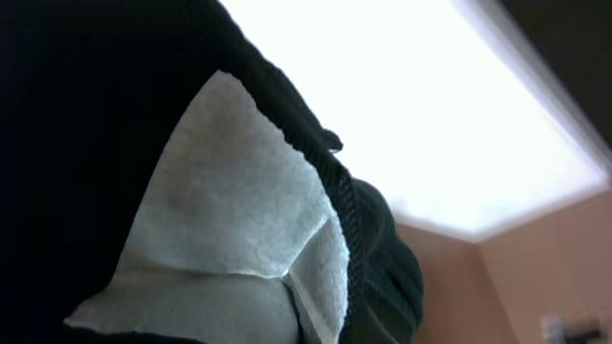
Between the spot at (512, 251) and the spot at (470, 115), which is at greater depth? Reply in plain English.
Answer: I think the spot at (512, 251).
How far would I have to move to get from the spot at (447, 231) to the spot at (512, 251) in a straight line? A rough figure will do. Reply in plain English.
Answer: Roughly 21 cm.
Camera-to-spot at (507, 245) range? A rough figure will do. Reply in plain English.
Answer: 87 cm, roughly.
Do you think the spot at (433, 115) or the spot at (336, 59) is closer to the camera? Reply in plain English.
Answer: Pretty sure it's the spot at (336, 59).
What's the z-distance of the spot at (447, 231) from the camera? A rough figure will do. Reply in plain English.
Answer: It's 82 cm away.
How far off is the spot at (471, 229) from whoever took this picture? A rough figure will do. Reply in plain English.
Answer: Around 83 cm.
